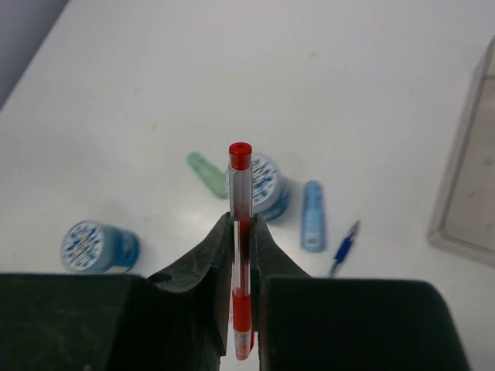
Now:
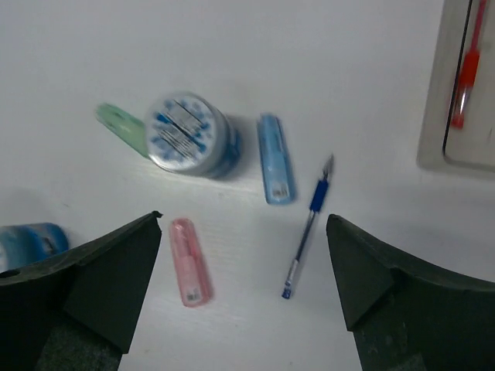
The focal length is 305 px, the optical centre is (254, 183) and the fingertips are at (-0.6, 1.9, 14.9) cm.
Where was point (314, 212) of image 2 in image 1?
[338, 261]
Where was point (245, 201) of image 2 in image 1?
[285, 242]
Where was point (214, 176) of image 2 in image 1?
[266, 218]
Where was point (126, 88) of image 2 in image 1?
[213, 145]
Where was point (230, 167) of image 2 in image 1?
[278, 214]
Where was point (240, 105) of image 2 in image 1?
[293, 171]
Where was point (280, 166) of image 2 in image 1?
[316, 221]
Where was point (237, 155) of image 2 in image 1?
[285, 206]
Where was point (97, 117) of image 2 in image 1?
[186, 161]
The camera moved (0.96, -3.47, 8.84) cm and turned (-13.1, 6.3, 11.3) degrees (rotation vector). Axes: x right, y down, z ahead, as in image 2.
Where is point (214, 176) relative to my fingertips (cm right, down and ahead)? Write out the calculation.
Match in image 1: (266, 218)
Lens distortion: small
Corrected for the turn = (266, 218) rotated by (13.1, -6.3, -11.3) degrees = (232, 149)
Shift in y = 149 - 176 = -27 px
Pixels from centre = 149 - 183 = -34 px
Depth = (focal length * move down - pixels from centre * move ahead) / shift = (305 * (-3.47) - (-34) * 8.84) / (-27) = (-1058.35 - (-300.56)) / (-27) = -757.79 / (-27) = 28.1 cm
Right of the camera = (x - centre x) * depth / focal length = (214 - 254) * 28.1 / 305 = -3.7 cm
Down from the camera = (y - centre y) * depth / focal length = (176 - 183) * 28.1 / 305 = -0.6 cm
Offset = (right, down, depth) - fingertips = (-3.7, -0.6, 28.1) - (-0.6, 1.9, 14.9) = (-3.1, -2.5, 13.2) cm
Between the fingers? no
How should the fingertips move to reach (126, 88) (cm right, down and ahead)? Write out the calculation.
Match in image 1: (213, 145)
Lens distortion: small
Corrected for the turn = (213, 145) rotated by (13.1, -6.3, -11.3) degrees = (161, 83)
Shift in x = 161 - 126 = 35 px
Pixels from centre = 161 - 254 = -93 px
Depth = (focal length * move right - pixels from centre * move ahead) / shift = (305 * 0.96 - (-93) * 8.84) / 35 = (292.8 - (-822.12)) / 35 = 1114.92 / 35 = 31.9 cm
Right of the camera ~ -13.6 cm
Down from the camera ~ -10.1 cm
Offset = (right, down, depth) - fingertips = (-13.6, -10.1, 31.9) - (-0.6, 1.9, 14.9) = (-13.0, -12.0, 17.0) cm
Between the fingers? no
